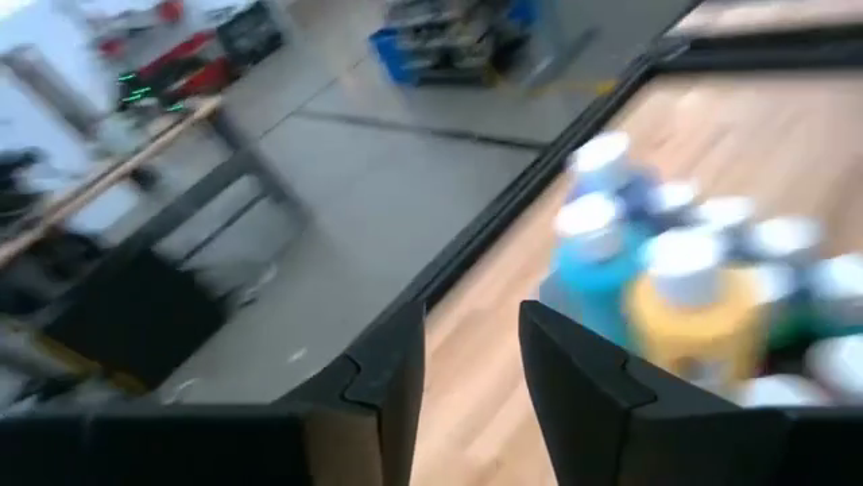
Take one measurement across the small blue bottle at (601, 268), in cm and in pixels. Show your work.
Physical size ≈ 4.1 cm
Opposite edges: (556, 262), (638, 273)
Size in the image = sqrt((638 - 556)^2 + (273 - 262)^2) = 83 px
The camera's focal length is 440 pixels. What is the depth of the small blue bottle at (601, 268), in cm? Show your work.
Depth = focal length * physical size / size in the image = 440 * 4.1 / 83 = 21.7 cm
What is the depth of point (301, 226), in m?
2.70
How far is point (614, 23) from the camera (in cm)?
275.9
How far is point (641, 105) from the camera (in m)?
0.55
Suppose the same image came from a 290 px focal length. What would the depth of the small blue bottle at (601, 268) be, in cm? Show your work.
Depth = focal length * physical size / size in the image = 290 * 4.1 / 83 = 14.3 cm
